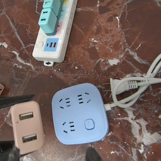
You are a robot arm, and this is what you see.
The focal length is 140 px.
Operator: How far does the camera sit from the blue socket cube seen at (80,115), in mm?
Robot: Depth: 261 mm.
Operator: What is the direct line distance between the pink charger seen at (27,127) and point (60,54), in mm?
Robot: Around 216 mm, point to point.
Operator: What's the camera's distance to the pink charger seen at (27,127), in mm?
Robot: It's about 116 mm away.
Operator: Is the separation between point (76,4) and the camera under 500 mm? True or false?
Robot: True.
